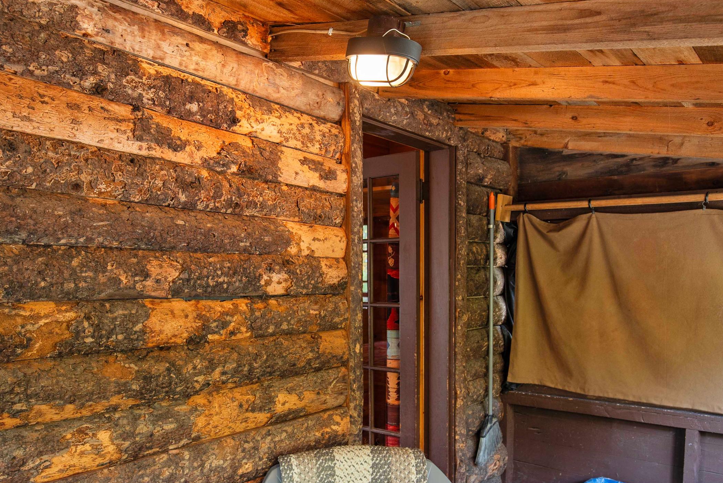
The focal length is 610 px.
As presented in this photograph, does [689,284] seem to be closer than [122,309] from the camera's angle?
No

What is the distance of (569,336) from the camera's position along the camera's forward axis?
12.8 feet

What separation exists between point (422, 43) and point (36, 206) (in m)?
1.37

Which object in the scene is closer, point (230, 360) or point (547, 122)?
point (230, 360)

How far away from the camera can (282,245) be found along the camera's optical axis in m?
2.33

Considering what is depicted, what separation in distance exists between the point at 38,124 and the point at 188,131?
52 cm

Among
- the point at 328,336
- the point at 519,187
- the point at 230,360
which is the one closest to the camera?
the point at 230,360

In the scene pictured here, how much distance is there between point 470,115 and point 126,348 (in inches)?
95.9

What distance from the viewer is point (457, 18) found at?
2138mm

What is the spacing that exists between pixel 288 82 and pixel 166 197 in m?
0.80

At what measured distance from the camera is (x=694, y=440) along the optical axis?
3533 mm

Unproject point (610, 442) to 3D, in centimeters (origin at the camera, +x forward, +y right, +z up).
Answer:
(379, 149, -124)

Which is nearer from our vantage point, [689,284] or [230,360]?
[230,360]

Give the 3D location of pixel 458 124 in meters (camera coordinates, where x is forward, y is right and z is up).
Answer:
(3.62, 0.53, 0.65)

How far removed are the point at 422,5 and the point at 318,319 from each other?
1.23m

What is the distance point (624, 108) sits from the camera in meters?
3.30

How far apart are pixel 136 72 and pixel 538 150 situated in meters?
3.05

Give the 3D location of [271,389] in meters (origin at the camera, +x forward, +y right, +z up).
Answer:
(2.29, -0.35, -0.57)

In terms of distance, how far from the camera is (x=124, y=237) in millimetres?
1758

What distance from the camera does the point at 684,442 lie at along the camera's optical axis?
356 cm

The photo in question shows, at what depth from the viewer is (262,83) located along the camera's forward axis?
2318mm

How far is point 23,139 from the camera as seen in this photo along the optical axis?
60.7 inches

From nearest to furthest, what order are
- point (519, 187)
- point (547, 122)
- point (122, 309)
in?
point (122, 309)
point (547, 122)
point (519, 187)
